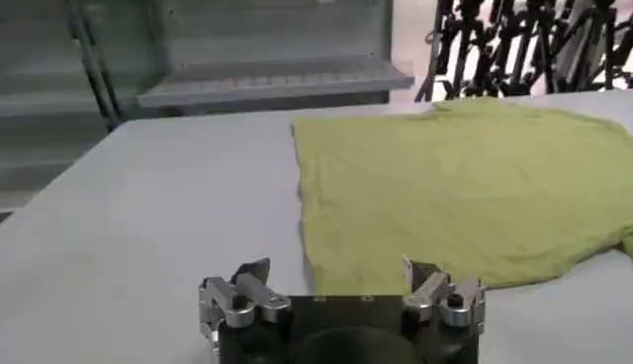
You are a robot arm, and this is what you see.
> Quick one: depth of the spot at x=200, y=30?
127cm
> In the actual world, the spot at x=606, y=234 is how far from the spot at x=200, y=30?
138cm
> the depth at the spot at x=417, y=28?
134cm
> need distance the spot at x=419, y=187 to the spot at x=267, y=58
115cm
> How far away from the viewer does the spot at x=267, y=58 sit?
135cm
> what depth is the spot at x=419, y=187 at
39cm
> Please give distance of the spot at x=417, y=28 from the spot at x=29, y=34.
151cm
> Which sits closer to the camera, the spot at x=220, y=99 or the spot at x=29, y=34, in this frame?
the spot at x=220, y=99
